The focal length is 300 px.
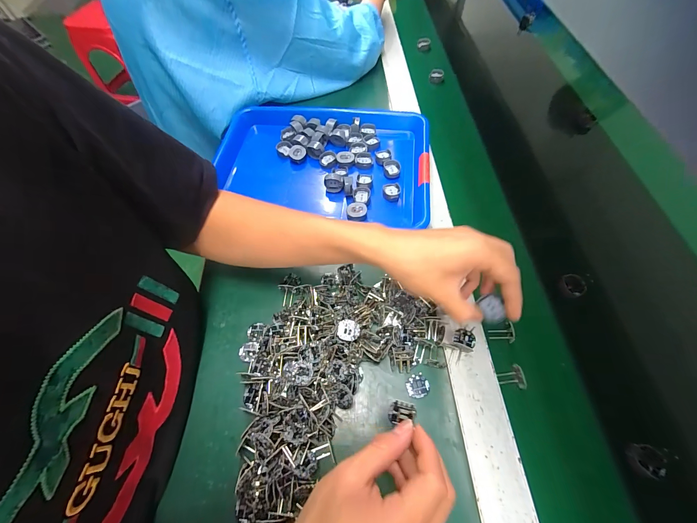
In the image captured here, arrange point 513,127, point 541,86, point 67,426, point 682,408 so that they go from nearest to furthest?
point 67,426 < point 682,408 < point 541,86 < point 513,127

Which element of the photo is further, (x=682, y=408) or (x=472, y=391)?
(x=682, y=408)

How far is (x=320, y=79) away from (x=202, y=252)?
41.8 cm

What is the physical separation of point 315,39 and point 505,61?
4.685 feet

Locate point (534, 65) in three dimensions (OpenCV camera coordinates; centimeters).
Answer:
(87.9, -92.5, 140.9)

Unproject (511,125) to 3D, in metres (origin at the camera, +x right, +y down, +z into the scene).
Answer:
(0.941, -0.781, 1.717)

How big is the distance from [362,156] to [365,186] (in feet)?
0.22

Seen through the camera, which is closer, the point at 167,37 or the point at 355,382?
the point at 355,382

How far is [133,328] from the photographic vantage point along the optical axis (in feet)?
0.80

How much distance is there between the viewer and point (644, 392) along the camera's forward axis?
68.1 centimetres

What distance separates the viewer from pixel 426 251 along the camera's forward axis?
255mm

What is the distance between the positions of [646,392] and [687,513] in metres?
0.22

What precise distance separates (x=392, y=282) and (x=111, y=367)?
0.27m

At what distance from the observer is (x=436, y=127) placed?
75.0 centimetres

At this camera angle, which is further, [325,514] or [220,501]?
[220,501]

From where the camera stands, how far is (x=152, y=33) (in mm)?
483

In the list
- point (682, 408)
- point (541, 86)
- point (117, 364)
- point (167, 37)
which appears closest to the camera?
point (117, 364)

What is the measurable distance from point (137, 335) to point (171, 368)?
2.34 inches

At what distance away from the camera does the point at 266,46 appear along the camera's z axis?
51.0 centimetres

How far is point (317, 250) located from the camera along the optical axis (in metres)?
0.30

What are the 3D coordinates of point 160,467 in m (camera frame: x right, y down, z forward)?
(-0.179, 0.196, 0.284)

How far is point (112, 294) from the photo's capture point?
8.75 inches

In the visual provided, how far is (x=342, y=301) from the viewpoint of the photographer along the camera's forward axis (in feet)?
1.20
